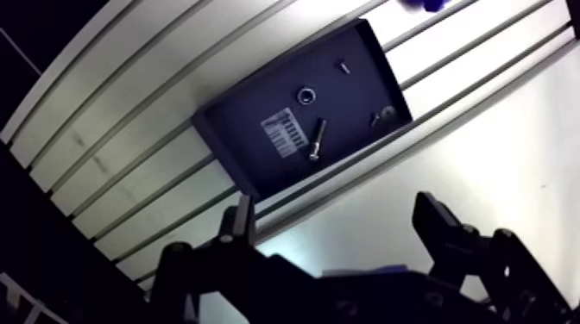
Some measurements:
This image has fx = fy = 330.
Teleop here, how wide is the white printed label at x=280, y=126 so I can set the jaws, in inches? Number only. 1.5
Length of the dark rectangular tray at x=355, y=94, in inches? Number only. 8.3
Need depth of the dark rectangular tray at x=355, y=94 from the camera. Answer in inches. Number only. 13.9
